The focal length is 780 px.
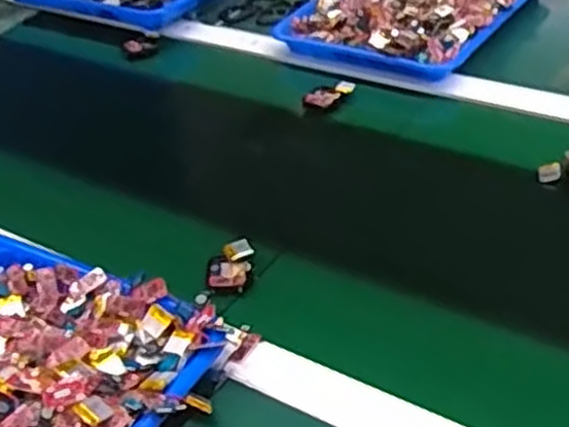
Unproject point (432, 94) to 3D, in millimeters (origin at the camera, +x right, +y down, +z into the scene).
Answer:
(162, -129, 853)

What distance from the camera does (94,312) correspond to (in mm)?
577

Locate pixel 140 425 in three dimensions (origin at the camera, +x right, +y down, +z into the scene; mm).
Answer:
(-92, 137, 493)

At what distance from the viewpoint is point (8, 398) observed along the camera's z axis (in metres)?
0.50

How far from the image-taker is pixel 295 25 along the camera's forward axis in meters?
0.95

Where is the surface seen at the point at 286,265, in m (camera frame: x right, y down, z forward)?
(0.002, 0.045, 0.650)

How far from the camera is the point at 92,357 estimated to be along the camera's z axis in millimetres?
537

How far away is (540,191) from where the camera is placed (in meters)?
0.71

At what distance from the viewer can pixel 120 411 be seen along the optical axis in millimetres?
499

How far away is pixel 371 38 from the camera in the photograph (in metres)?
0.87

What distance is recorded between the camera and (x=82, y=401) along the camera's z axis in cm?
48.9

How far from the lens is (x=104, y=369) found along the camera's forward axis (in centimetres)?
53.2

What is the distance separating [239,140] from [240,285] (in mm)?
1032
